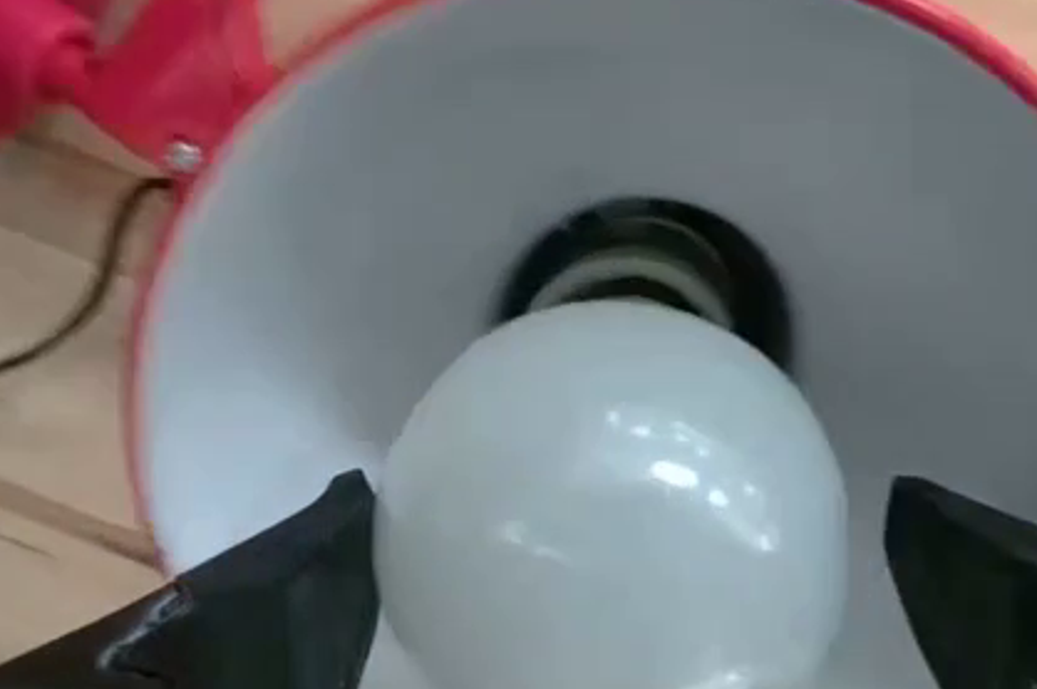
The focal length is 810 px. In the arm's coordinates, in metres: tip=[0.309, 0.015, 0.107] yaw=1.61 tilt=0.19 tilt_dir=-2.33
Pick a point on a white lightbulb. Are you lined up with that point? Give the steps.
White lightbulb: pixel (611, 544)
Spot straight below the gripper: (639, 513)
Gap right in the image: about -0.002 m
Gap up in the image: about 0.005 m, after correcting for the viewing angle (in raw pixels, the point is below the landing spot)
Image right, in the arm's axes = (cos(yaw), sin(yaw)) = (cos(1.61), sin(1.61)) = (-0.039, 0.999)
Image up, in the arm's axes = (-sin(yaw), cos(yaw)) = (-0.999, -0.039)
Move = gap right * image right + gap up * image up = -0.002 * (-0.039, 0.999) + 0.005 * (-0.999, -0.039) = (-0.005, -0.002) m
New position = tip + move = (0.309, 0.015) + (-0.005, -0.002) = (0.304, 0.013) m
Distance to move = sqrt((-0.005)^2 + (-0.002)^2) = 0.005 m
Lined up (within 0.02 m)? 0.005 < 0.02, so yes
